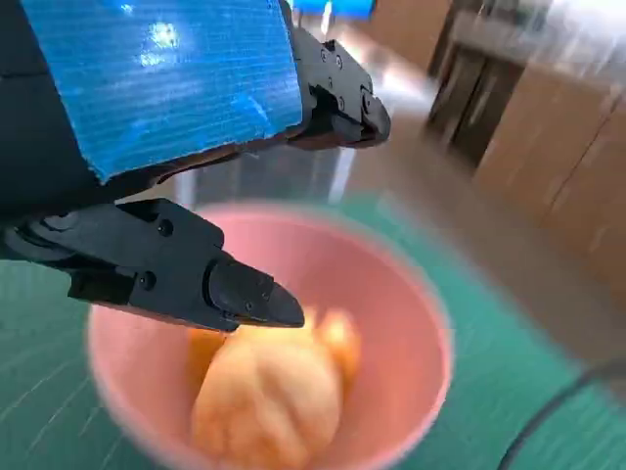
Query: Find the distance between the bowl located at (420, 334) and the camera. It may not be in the frame, in which case answer "skip".
Result: 22.0 cm
Query: How far from the camera would you say the point at (279, 217) is?
Result: 27.9 cm
Query: which of the point at (454, 117) and the point at (259, 370) does the camera see from farther away
Result: the point at (454, 117)
